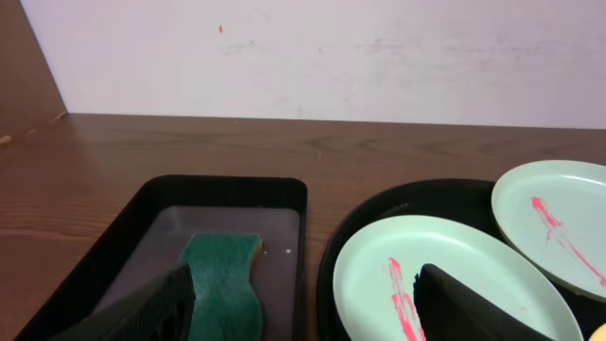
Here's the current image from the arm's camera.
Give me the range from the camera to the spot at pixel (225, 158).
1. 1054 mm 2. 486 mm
2
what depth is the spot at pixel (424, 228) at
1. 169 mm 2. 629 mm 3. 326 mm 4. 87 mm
3
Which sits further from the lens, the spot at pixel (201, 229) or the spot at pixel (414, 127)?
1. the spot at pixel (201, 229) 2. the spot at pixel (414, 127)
2
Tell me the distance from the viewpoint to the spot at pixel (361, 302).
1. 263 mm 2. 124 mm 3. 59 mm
1
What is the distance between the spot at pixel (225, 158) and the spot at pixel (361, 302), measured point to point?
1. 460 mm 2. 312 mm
2
